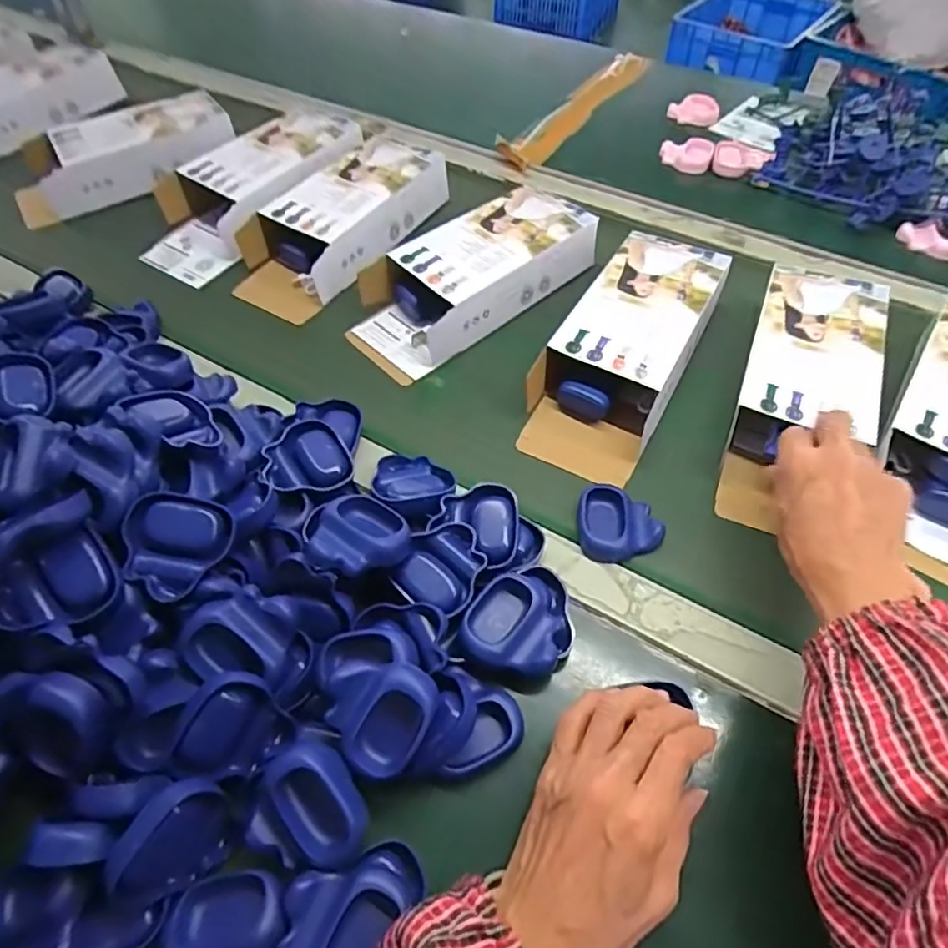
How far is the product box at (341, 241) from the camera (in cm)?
61.7
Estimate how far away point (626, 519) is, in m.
0.44
